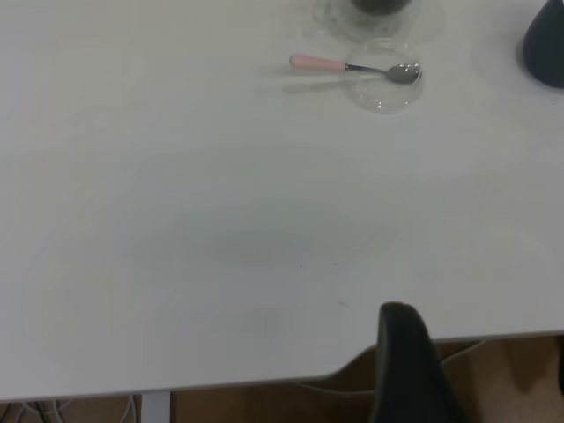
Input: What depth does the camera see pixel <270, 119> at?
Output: 55.5 cm.
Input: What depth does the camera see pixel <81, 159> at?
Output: 52.6 cm.
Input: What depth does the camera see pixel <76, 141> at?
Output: 53.4 cm.
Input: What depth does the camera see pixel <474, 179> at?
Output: 53.3 cm.
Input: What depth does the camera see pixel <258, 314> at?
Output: 46.9 cm.
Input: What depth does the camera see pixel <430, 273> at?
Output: 49.1 cm.
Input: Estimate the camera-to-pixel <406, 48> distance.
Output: 59.8 cm.
